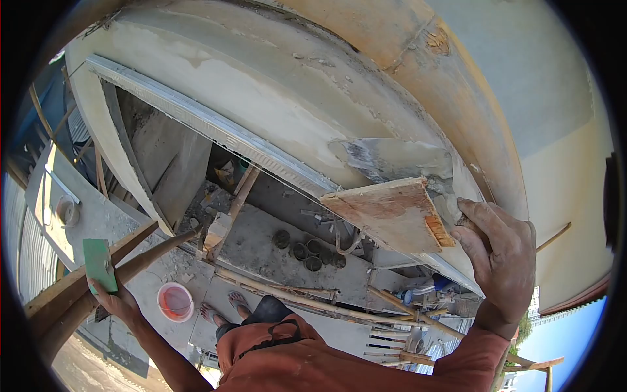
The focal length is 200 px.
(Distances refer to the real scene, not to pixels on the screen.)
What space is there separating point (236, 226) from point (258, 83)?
7.820 ft

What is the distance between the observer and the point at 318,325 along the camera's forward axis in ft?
4.593

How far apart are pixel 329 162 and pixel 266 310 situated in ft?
2.412

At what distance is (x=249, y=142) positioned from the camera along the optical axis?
22.7 cm

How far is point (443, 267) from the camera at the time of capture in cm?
43.2

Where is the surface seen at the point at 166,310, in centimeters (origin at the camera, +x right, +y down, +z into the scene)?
(-84.8, 63.1, 81.5)

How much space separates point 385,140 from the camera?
0.615ft

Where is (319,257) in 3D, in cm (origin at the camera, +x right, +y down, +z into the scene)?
(9.5, 70.7, 253.4)

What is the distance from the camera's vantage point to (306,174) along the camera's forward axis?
0.259m

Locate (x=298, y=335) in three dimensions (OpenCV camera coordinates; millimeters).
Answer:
(-33, 333, 424)

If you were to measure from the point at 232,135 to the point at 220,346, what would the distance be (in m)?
0.564

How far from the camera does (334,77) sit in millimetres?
228

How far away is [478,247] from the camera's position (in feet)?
0.483

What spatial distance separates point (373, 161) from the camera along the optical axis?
0.215 metres

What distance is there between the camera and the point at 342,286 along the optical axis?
2.797m

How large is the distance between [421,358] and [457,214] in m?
2.380

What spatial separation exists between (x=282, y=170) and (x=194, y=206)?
2.218m
